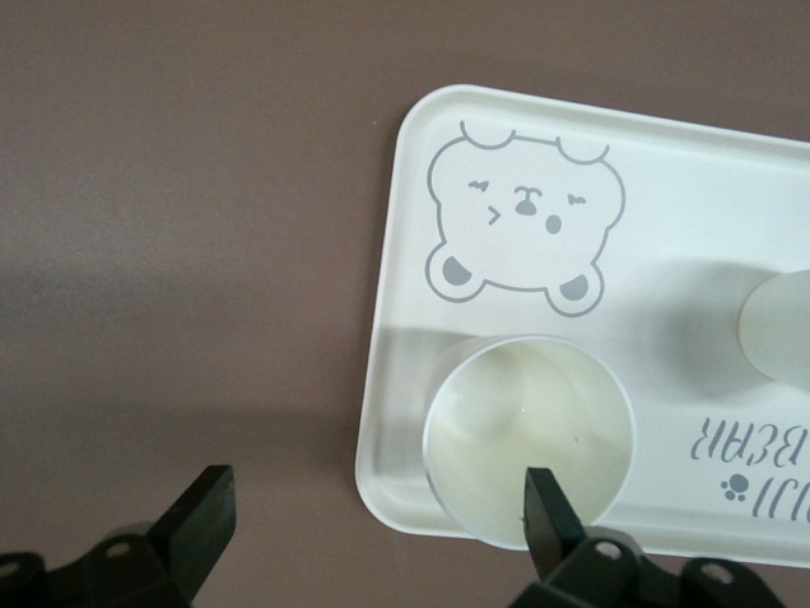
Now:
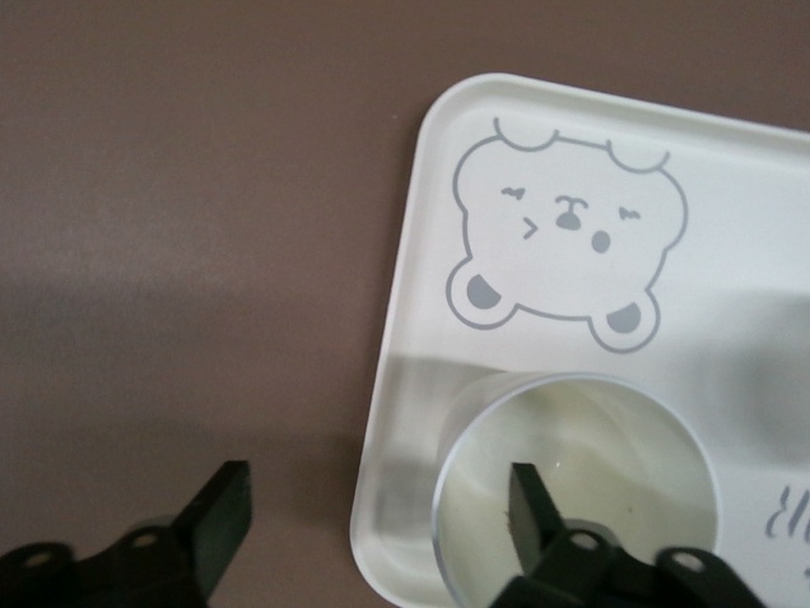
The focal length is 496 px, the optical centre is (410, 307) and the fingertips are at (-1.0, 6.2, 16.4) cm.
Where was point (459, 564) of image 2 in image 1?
[449, 490]
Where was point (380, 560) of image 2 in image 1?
[381, 496]
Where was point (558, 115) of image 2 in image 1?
[515, 117]
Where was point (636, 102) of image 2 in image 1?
[581, 106]
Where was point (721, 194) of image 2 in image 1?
[652, 180]
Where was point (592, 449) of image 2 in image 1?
[547, 394]
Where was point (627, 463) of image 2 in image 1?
[574, 404]
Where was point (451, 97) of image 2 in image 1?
[424, 105]
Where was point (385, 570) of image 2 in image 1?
[387, 504]
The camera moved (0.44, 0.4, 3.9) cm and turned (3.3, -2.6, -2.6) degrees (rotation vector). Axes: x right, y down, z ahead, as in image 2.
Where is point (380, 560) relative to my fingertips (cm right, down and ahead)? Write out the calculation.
Match in image 1: (381, 496)
Lens distortion: small
With the camera's turn undone = (381, 496) rotated by (-3.3, 2.6, 2.6) degrees = (394, 528)
Shift in y = 528 − 560 = -32 px
Pixels from centre = 528 − 307 = 221 px
Depth = (focal length × move down − pixels from centre × move ahead) ÷ shift = (496 × 0.4 − 221 × 3.9) ÷ (-32) = (198.4 − 861.9) ÷ (-32) = -663.5 ÷ (-32) = 20.7 cm
Right of the camera = (x − centre x) × depth ÷ focal length = (380 − 410) × 20.7 ÷ 496 = -1.3 cm
Down from the camera = (y − centre y) × depth ÷ focal length = (560 − 307) × 20.7 ÷ 496 = 10.6 cm
From the fingertips = (right, down, depth) − fingertips = (-1.3, 10.6, 20.7) − (-1.0, 6.2, 16.4) = (-0.3, 4.4, 4.3) cm
Between the fingers? no
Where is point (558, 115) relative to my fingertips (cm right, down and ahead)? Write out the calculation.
Match in image 1: (515, 117)
Lens distortion: small
With the camera's turn undone = (515, 117) rotated by (-3.3, 2.6, 2.6) degrees = (544, 153)
Shift in y = 153 − 115 = 38 px
Pixels from centre = 153 − 307 = -154 px
Depth = (focal length × move down − pixels from centre × move ahead) ÷ shift = (496 × 0.4 − (-154) × 3.9) ÷ 38 = (198.4 − (-600.6)) ÷ 38 = 799 ÷ 38 = 21.0 cm
Right of the camera = (x − centre x) × depth ÷ focal length = (558 − 410) × 21.0 ÷ 496 = 6.3 cm
Down from the camera = (y − centre y) × depth ÷ focal length = (115 − 307) × 21.0 ÷ 496 = -8.1 cm
From the fingertips = (right, down, depth) − fingertips = (6.3, -8.1, 21.0) − (-1.0, 6.2, 16.4) = (7.3, -14.3, 4.6) cm
Between the fingers? no
